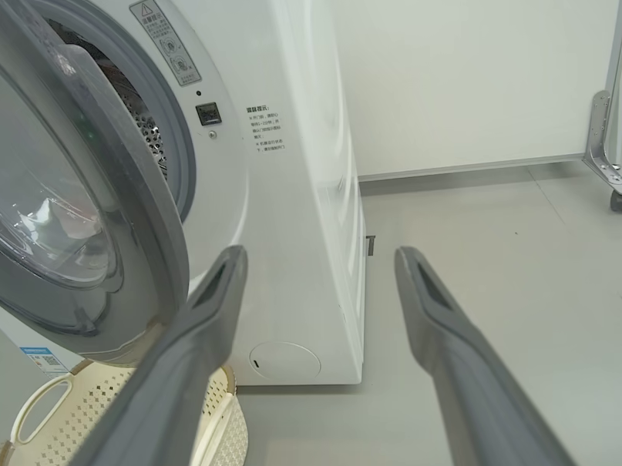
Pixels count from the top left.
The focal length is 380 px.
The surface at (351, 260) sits 0.600 m from the camera.
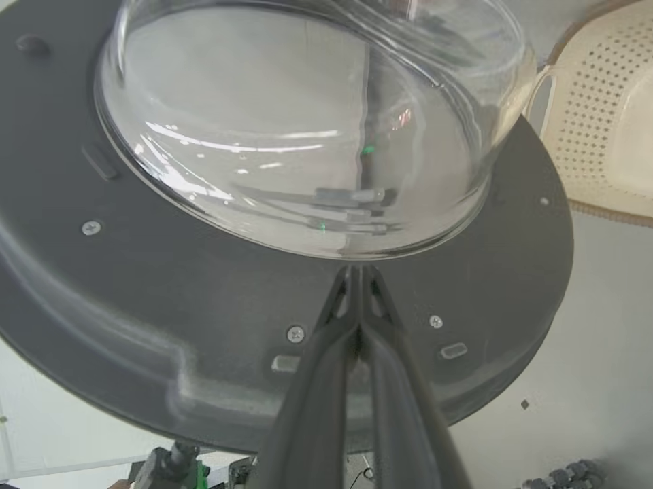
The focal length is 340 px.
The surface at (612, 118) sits 0.377 m from the camera.
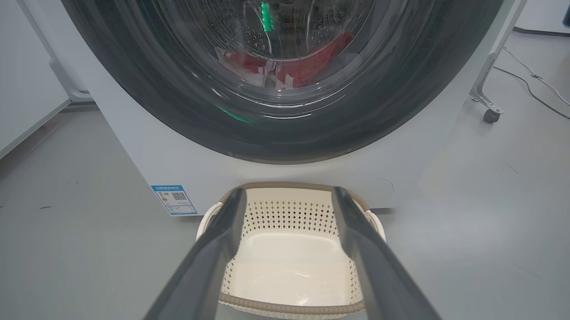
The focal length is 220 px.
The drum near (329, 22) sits 0.293 m from the camera.
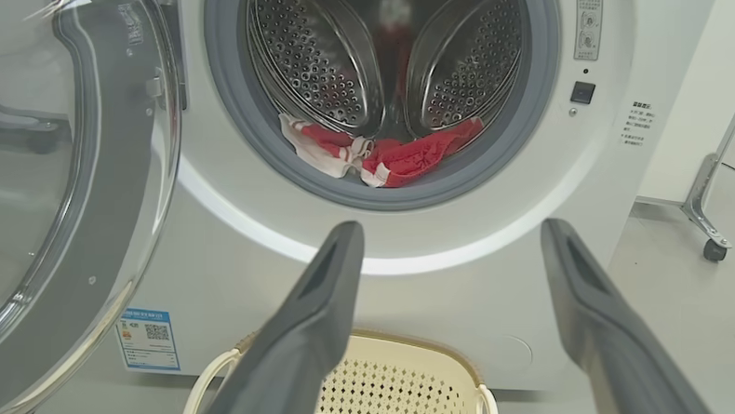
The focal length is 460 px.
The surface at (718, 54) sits 0.894 m from the camera.
